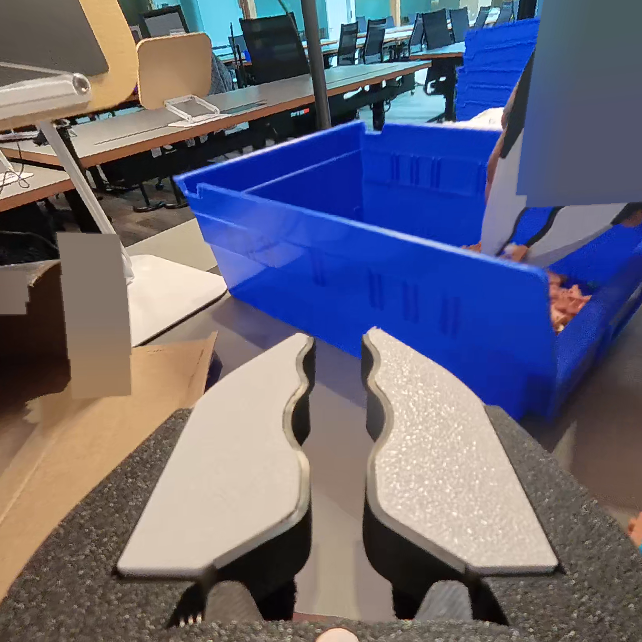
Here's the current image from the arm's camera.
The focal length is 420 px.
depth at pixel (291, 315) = 32.4 cm.
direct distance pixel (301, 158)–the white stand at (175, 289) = 16.7 cm.
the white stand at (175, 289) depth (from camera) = 40.6 cm.
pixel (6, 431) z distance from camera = 26.6 cm.
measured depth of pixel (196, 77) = 189.6 cm.
